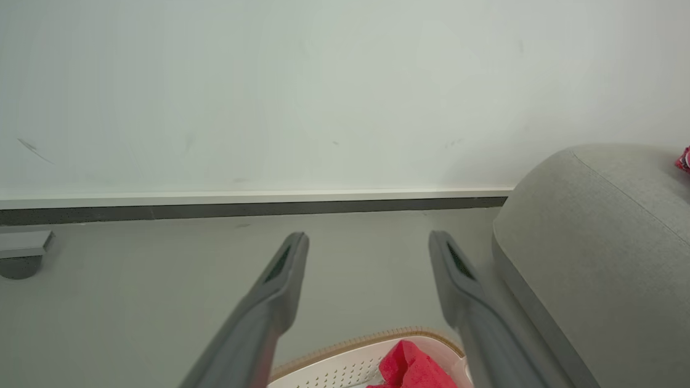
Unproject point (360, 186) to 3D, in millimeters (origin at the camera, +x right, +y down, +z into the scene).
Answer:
(39, -16, 739)

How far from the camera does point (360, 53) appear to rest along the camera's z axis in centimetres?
55.3

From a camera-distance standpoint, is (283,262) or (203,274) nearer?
(283,262)

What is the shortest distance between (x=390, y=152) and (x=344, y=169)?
11.3 centimetres

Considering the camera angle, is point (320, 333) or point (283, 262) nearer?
point (283, 262)

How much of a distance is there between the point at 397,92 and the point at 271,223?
1.323 feet

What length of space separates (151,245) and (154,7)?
42.9 centimetres

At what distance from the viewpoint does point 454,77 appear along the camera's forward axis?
61.4 centimetres

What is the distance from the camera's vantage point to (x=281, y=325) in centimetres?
8.2

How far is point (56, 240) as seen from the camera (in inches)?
23.32

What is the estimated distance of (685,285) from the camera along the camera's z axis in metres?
0.31

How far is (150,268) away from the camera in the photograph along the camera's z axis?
58.0 centimetres

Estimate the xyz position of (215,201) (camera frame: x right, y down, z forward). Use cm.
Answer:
(-27.7, 1.8, 66.6)

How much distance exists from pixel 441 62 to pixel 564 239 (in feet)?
1.28

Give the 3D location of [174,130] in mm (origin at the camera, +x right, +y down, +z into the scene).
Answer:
(-310, -114, 570)

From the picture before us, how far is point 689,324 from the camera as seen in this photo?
0.30 metres

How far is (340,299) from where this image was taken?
58.1 centimetres

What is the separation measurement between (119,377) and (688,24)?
1.33 metres

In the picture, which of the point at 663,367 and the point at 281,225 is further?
the point at 281,225

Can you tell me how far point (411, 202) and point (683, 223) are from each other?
0.53m

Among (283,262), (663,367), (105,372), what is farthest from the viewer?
(105,372)

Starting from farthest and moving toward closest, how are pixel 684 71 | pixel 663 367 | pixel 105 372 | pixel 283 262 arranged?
pixel 684 71
pixel 105 372
pixel 663 367
pixel 283 262

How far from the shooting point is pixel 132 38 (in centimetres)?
47.4
